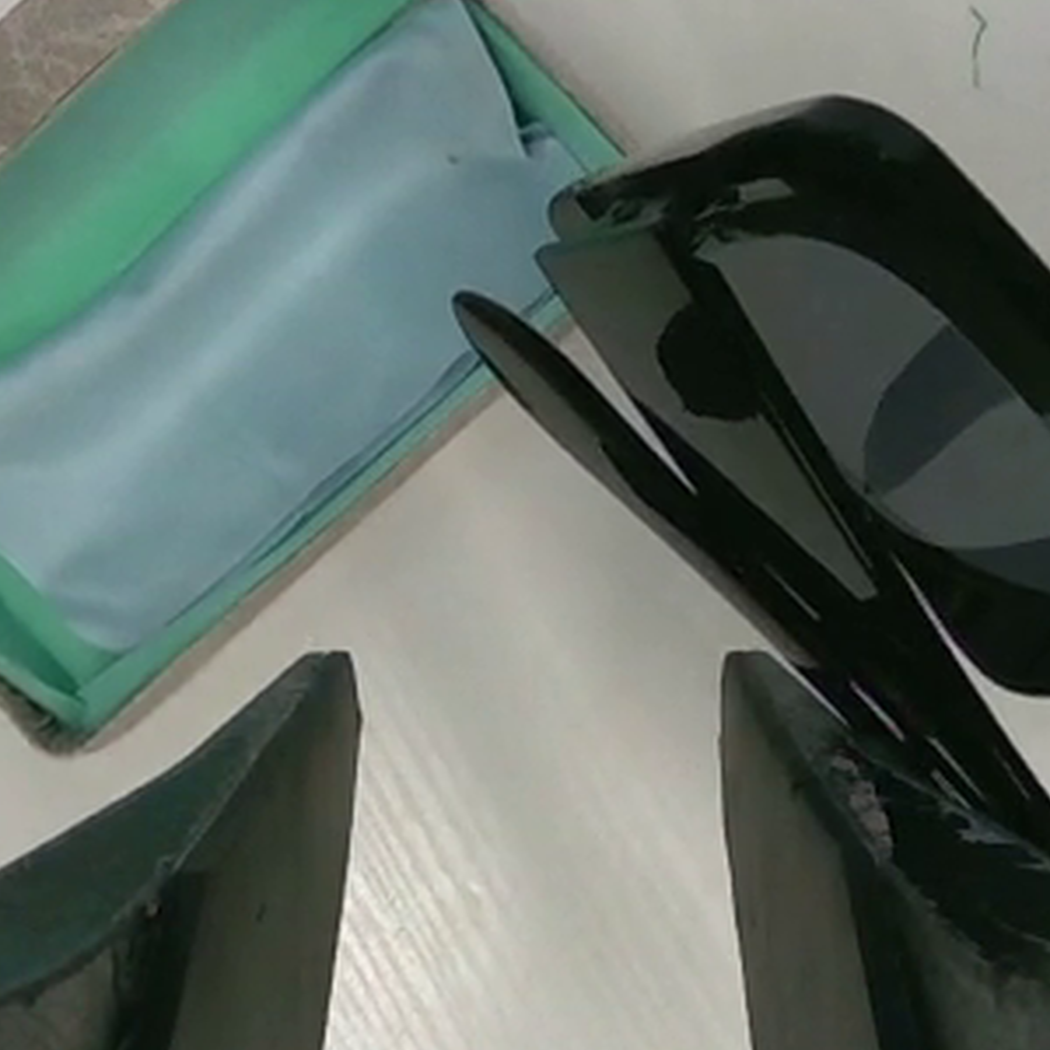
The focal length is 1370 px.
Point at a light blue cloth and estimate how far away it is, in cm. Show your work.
Position in the image: (162, 439)
Opposite edges: (8, 558), (517, 131)
Apparent span = √((517 - 8)² + (558 - 131)²) = 664 px
Physical span ≈ 13.1 cm
Distance from the camera = focal length · physical span / apparent span = 1370 · 13.1 / 664 = 27.0 cm
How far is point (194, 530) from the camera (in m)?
0.274
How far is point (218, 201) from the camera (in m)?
0.258
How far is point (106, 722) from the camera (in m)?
0.267
